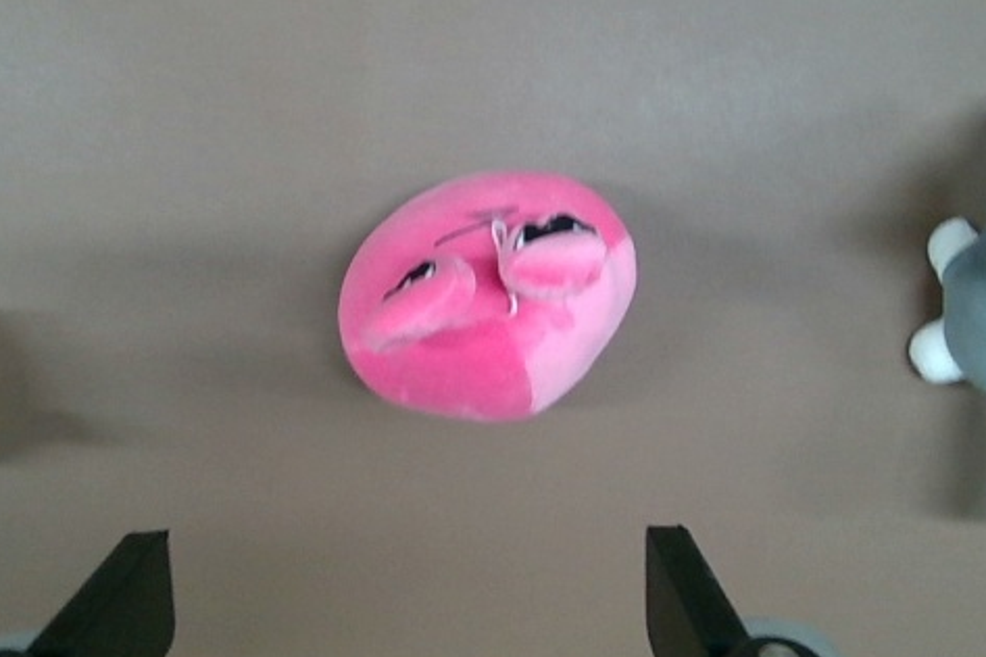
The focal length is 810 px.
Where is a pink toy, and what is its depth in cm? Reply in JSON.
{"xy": [484, 299], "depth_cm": 42.3}
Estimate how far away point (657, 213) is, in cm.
56.7
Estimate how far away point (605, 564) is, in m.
0.595
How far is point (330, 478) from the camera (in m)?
0.601
